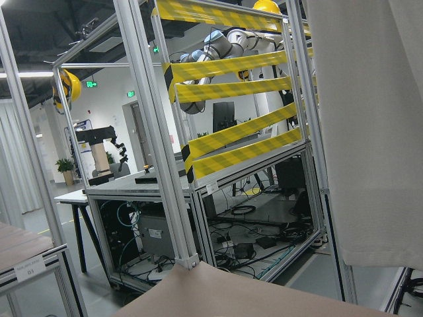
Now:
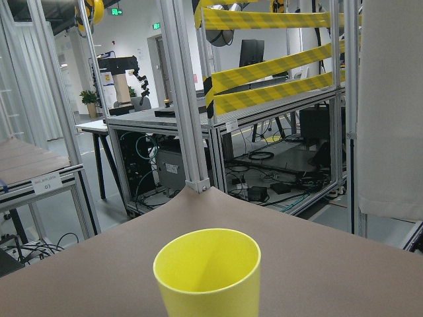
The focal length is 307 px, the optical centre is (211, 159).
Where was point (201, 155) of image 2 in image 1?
[188, 232]
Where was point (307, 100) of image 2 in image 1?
[280, 155]
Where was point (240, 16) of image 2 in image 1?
[210, 88]
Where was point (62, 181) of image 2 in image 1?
[45, 265]
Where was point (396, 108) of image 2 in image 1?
[359, 164]
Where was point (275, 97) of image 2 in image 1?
[250, 156]
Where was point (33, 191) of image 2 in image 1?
[15, 279]
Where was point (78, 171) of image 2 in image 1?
[62, 252]
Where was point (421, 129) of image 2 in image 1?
[385, 181]
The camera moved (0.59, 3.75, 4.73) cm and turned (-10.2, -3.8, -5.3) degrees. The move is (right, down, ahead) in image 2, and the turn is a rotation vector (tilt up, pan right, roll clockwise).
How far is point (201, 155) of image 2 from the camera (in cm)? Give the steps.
In image 1: (188, 232)
Lens distortion: small
Corrected for the turn = (188, 232) rotated by (10.2, 3.8, 5.3) degrees = (205, 175)
Disparity in y = 175 − 155 = 20 px
Pixels from centre = 175 − 159 = 16 px
Depth = (focal length × move down − pixels from centre × move ahead) / disparity = (307 × 3.75 − 16 × 4.73) / 20 = (1151.25 − 75.68) / 20 = 1075.57 / 20 = 53.8 cm
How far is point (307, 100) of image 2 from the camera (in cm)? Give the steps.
In image 1: (280, 155)
Lens distortion: small
Corrected for the turn = (280, 155) rotated by (10.2, 3.8, 5.3) degrees = (306, 107)
Disparity in y = 107 − 100 = 7 px, too small to triangulate
Estimated depth ≈ 191.6 cm
